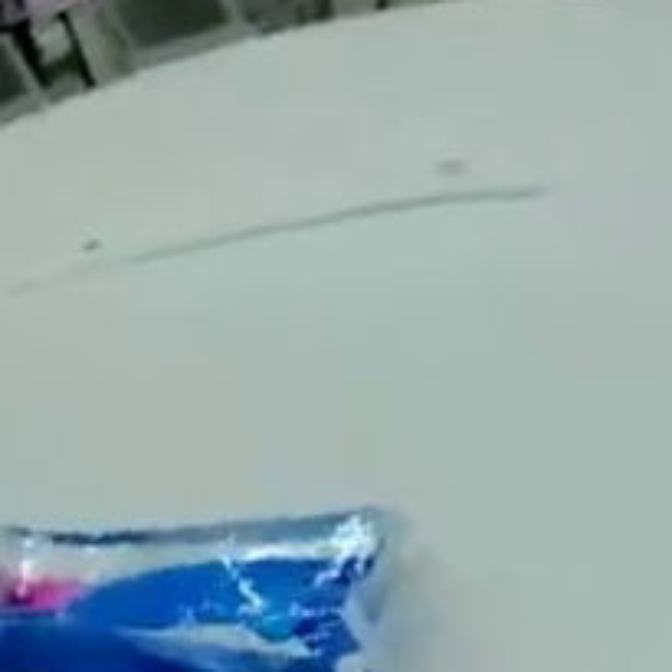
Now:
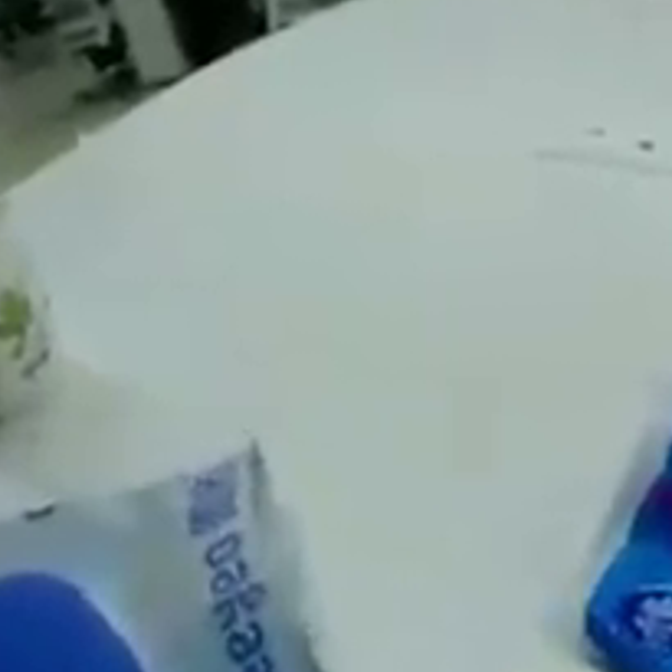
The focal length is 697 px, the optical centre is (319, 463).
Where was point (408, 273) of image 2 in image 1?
out of view
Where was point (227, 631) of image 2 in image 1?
out of view
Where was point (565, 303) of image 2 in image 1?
out of view
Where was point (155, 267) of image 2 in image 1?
out of view
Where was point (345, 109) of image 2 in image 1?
out of view
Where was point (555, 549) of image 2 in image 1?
out of view
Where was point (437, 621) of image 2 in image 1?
out of view
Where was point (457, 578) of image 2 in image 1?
out of view
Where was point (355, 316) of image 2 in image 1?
out of view
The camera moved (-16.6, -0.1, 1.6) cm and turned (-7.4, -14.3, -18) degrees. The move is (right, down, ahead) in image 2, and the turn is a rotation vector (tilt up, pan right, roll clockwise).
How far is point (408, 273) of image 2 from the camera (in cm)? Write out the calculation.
Match in image 1: out of view, so can't triangulate
Depth by eye ~ 29.7 cm
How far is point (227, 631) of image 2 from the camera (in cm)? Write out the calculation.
Match in image 1: out of view, so can't triangulate
Depth by eye ~ 17.8 cm
